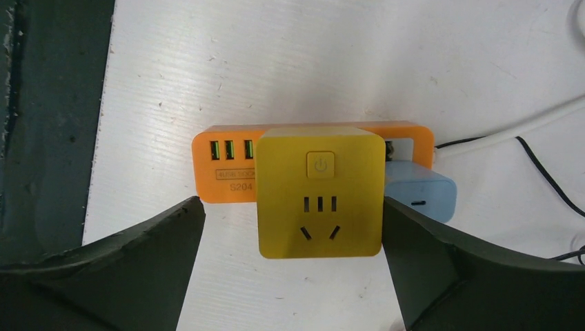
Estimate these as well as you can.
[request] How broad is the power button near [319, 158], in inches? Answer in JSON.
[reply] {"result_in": 0.5}
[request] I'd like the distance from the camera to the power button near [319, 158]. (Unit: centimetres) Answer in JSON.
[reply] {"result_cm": 13.2}
